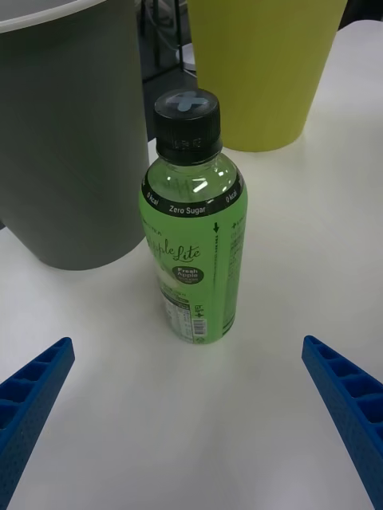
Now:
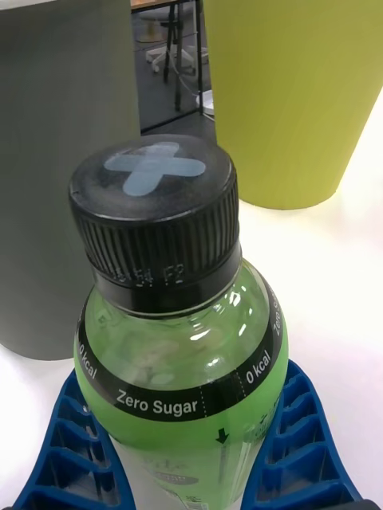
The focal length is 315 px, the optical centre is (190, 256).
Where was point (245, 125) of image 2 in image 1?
[221, 79]
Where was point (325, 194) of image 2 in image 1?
[289, 137]
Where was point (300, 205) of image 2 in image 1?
[269, 148]
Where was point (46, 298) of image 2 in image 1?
[83, 212]
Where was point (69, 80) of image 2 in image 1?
[104, 53]
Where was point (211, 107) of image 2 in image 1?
[191, 62]
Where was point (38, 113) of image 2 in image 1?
[86, 75]
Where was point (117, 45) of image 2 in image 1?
[129, 26]
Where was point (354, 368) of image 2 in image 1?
[304, 259]
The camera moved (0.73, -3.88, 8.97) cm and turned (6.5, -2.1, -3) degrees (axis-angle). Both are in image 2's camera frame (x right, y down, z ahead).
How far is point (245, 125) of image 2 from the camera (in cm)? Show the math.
In image 1: (221, 79)
Lens distortion: small
Corrected for the turn = (221, 79) rotated by (-6.5, 2.1, 3) degrees = (239, 125)
Parallax in x = 239 - 245 = -6 px, too small to triangulate
Estimated depth ~ 31.8 cm
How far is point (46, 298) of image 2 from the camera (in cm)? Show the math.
In image 1: (83, 212)
Lens distortion: small
Corrected for the turn = (83, 212) rotated by (-6.5, 2.1, 3) degrees = (98, 243)
Parallax in y = 243 - 298 = -55 px
Pixels from centre = 243 - 256 = -13 px
Depth = (focal length * move down - pixels from centre * move ahead) / parallax = (315 * (-3.88) - (-13) * 8.97) / (-55) = (-1222.2 - (-116.61)) / (-55) = -1105.59 / (-55) = 20.1 cm
